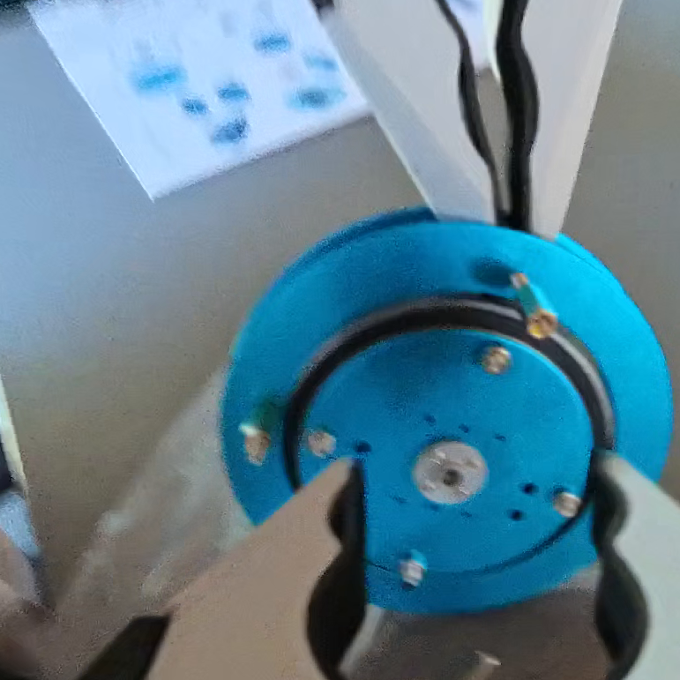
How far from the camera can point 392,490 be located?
18.3 cm

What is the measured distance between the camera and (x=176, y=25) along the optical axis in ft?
2.096

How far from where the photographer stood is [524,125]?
0.161 m

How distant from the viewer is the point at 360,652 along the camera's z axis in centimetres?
21.5

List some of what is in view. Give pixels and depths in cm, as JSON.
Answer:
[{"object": "instruction sheet", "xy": [200, 61], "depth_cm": 58.7}, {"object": "assembly", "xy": [447, 382], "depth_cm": 17.2}]

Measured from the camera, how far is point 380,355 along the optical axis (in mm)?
172

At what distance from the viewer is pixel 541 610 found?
209 mm
